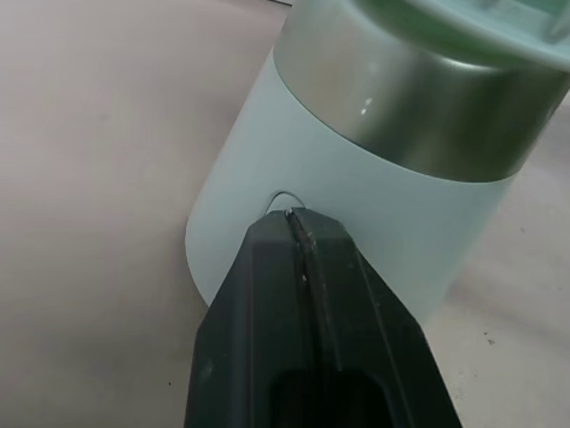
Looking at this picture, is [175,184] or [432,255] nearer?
[432,255]

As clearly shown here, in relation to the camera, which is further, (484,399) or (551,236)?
(551,236)

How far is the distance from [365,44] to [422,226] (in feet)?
0.13

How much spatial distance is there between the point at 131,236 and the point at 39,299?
32 mm

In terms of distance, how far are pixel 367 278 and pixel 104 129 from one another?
0.14m

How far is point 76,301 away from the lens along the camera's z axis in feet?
0.41

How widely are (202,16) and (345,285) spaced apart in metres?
0.25

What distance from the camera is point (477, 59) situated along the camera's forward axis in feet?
0.27

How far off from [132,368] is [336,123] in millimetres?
76

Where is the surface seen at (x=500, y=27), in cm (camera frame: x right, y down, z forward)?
(3.0, -2.6, 6.5)

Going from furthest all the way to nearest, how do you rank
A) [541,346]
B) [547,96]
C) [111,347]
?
1. [541,346]
2. [111,347]
3. [547,96]

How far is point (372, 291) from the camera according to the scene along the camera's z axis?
71mm

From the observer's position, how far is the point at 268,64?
0.364 ft

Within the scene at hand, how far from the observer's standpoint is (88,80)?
7.69 inches

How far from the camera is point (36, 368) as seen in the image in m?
0.11

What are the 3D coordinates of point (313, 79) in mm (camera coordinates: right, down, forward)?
(6, -28, 96)

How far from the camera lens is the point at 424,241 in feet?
0.35

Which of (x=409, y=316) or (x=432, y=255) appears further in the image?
(x=432, y=255)

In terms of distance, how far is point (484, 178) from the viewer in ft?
0.34

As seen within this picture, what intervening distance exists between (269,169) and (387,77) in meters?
0.03

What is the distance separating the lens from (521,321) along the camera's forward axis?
0.17m

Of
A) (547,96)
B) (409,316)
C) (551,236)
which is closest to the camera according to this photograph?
(409,316)

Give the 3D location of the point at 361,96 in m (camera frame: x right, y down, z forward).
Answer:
(0.015, -0.023, 0.091)
